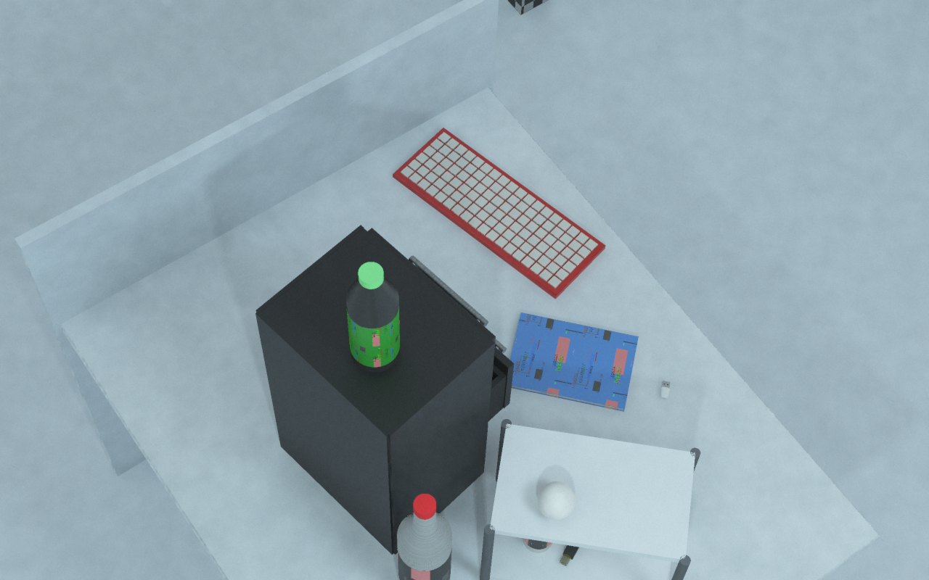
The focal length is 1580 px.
### How far is the keyboard at [499, 212] from where the picture was taken, in metres? Just the number.
2.64

### I want the one farther from the camera, the bottle at [424, 543] or pixel [590, 370].
pixel [590, 370]

### what's the real distance pixel [590, 370] to the keyboard at [499, 212]
(Unit: metres) Just the number.
0.32

### Please report the distance between the lens and the plug at [665, 390]. (Unit: metres) Just the number.
2.49

### Tell me how far it is between the bottle at [424, 543] and the plug at [665, 390]. (Unit: metres) Just the number.
0.55

### Let me know the depth of pixel [229, 18]. (Unit: metres) Just the number.
3.62

### how far away is pixel [457, 286] from the camera in this shot
(Unit: metres) Just the number.
2.58

### Camera distance of pixel [319, 181], in metres? Just the number.
2.68

